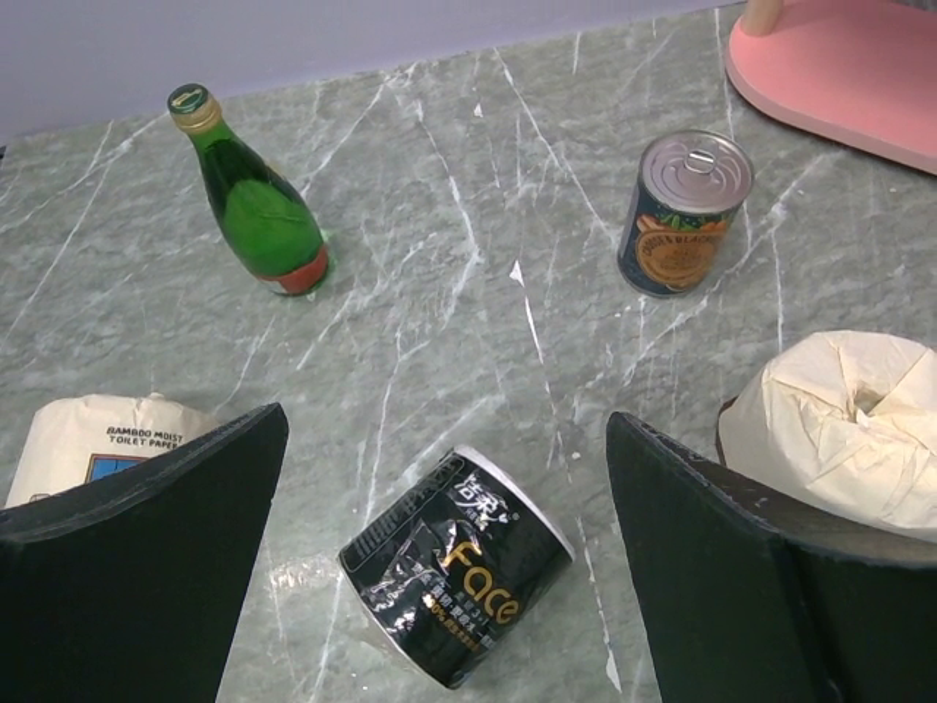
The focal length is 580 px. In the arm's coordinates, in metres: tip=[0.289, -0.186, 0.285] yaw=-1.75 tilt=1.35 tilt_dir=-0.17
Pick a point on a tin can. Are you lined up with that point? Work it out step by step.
Tin can: at (694, 175)
Where the gripper would land, going straight down: (471, 537)
Error right in the picture ≈ 0.149 m
Error up in the picture ≈ 0.230 m
Picture right, in the arm's axes = (cos(yaw), sin(yaw)) = (cos(-1.75), sin(-1.75)) = (-0.178, -0.984)
Picture up, in the arm's axes = (-sin(yaw), cos(yaw)) = (0.984, -0.178)
Move = error right × picture right + error up × picture up = 0.149 × (-0.178, -0.984) + 0.230 × (0.984, -0.178) = (0.200, -0.188) m
Goal = tip + move = (0.289, -0.186) + (0.200, -0.188) = (0.489, -0.374) m
Length of the move = √(0.200² + (-0.188)²) = 0.274 m
Lined up (within 0.02 m)? 0.274 ≥ 0.02, so no
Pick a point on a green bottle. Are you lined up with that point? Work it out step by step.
Green bottle: at (268, 226)
Where the gripper would land, going straight down: (471, 537)
Error right in the picture ≈ -0.150 m
Error up in the picture ≈ 0.220 m
Picture right, in the arm's axes = (cos(yaw), sin(yaw)) = (cos(-1.75), sin(-1.75)) = (-0.178, -0.984)
Picture up, in the arm's axes = (-sin(yaw), cos(yaw)) = (0.984, -0.178)
Move = error right × picture right + error up × picture up = -0.150 × (-0.178, -0.984) + 0.220 × (0.984, -0.178) = (0.243, 0.108) m
Goal = tip + move = (0.289, -0.186) + (0.243, 0.108) = (0.532, -0.078) m
Length of the move = √(0.243² + 0.108²) = 0.266 m
Lined up (within 0.02 m)? 0.266 ≥ 0.02, so no
